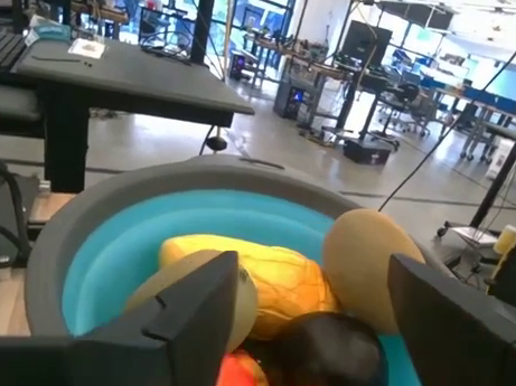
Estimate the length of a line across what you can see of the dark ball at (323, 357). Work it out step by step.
True size ≈ 6.3 cm
Opposite edges: (254, 357), (385, 357)
Apparent size = 385 − 254 = 131 px
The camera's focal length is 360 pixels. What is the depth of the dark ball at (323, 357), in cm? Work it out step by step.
Depth = focal length × true size ÷ apparent size = 360 × 6.3 ÷ 131 = 17.3 cm
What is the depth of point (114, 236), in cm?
17.8
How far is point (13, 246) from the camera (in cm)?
41.2
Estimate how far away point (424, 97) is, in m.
5.12
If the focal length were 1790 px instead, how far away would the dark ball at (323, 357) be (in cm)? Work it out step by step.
Depth = focal length × true size ÷ apparent size = 1790 × 6.3 ÷ 131 = 86.1 cm
